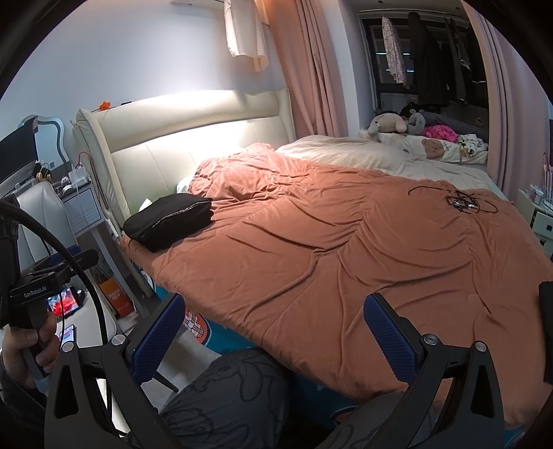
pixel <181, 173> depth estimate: 1151 mm
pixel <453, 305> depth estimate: 298 mm
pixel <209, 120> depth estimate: 1292 mm
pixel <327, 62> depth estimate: 1292 mm
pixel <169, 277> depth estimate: 522 mm
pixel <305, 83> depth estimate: 1412 mm
